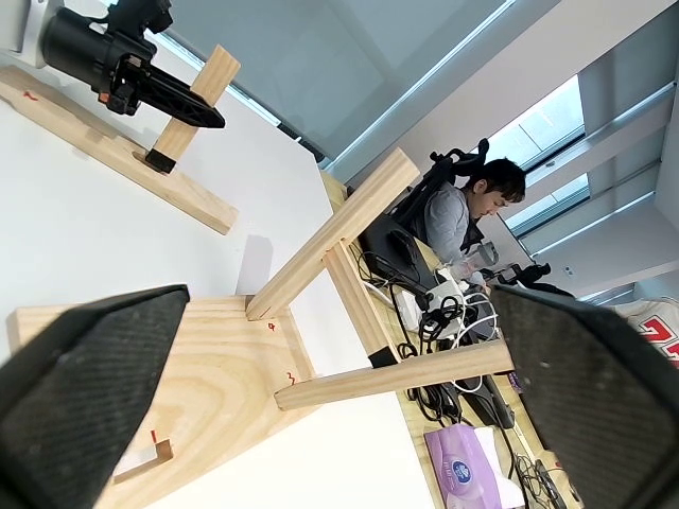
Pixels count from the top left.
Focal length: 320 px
Q1. Depth to point (191,180), please. (Unit: inches) Just the number.
A1. 15.7

Q2. camera distance: point (135,460) less than point (310,360)?
A2. yep

Q3. Need depth of point (348,350) from the camera. (Unit: inches) Just the number.
A3. 18.4

Q4. Can you tell if point (116,454) is more than 6 in away from the camera?
A4. nope

Q5. Range to point (135,120)? (Unit: inches) Just the number.
A5. 15.3

Q6. Does point (552,375) sit beyond the 5 in mark from the camera?
A6. nope

